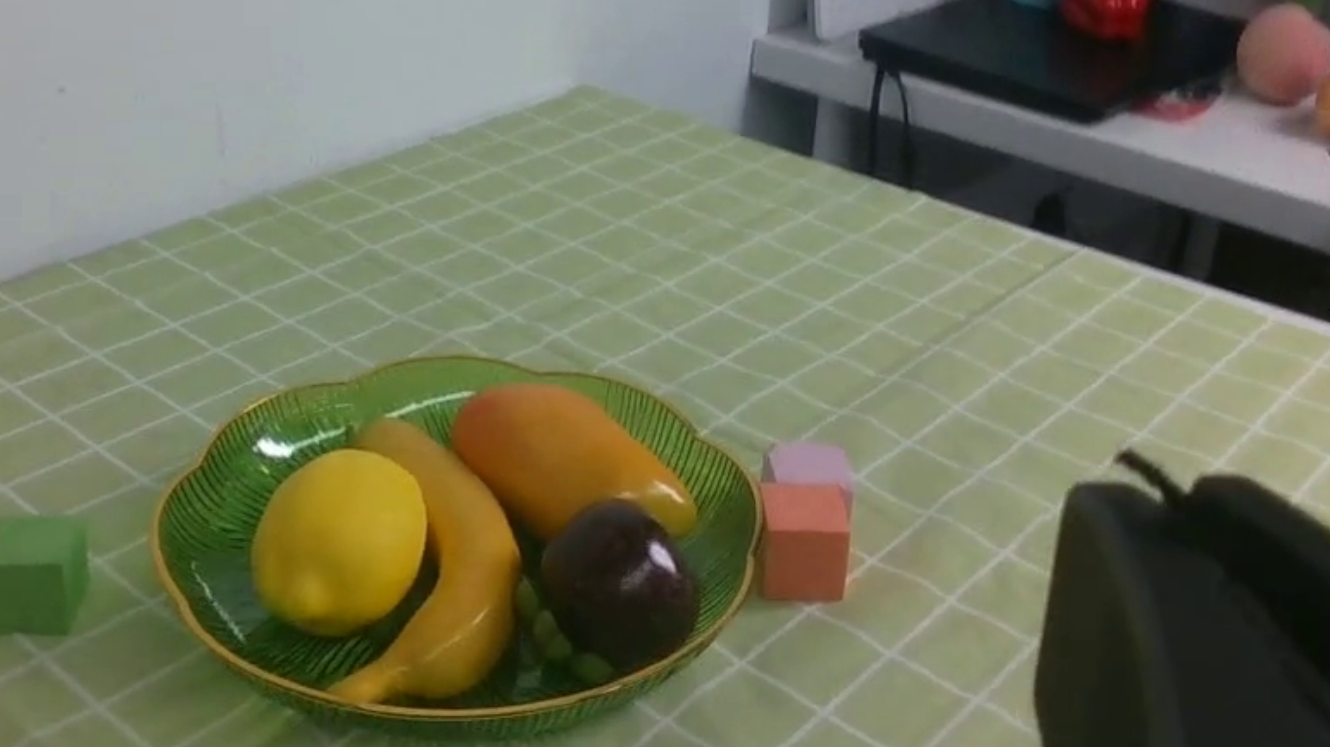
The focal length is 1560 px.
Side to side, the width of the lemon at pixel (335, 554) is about 0.064 meters.
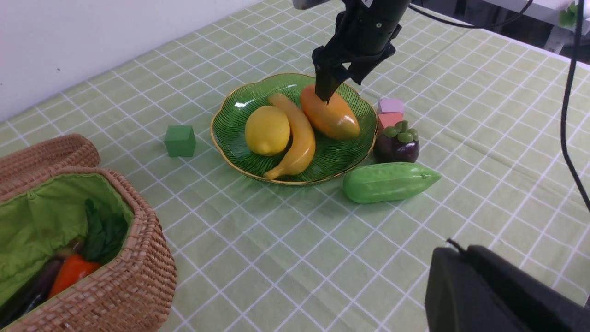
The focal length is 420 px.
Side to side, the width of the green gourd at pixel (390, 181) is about 0.050 meters.
